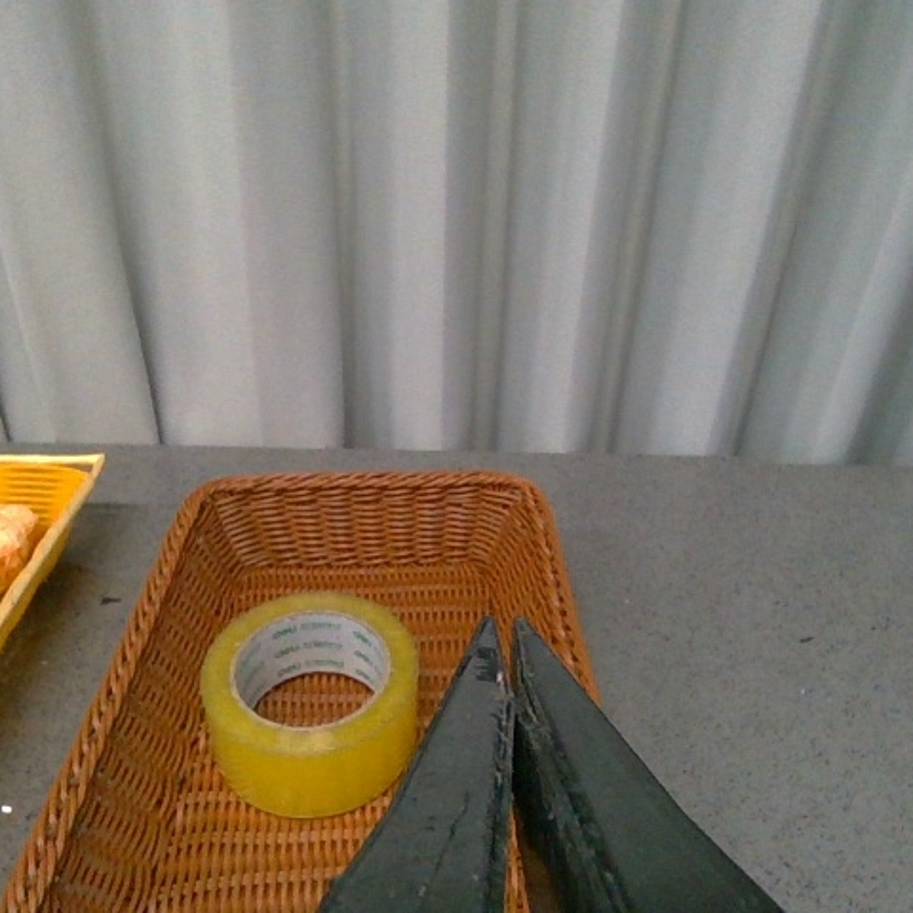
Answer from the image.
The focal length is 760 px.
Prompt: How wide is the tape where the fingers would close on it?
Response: The physical width of the tape comes out to 4.0 inches.

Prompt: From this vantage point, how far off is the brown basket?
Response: Relative to the camera, the brown basket sits at a depth of 13.6 inches.

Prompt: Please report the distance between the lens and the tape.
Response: From the lens, the tape is about 13.4 inches away.

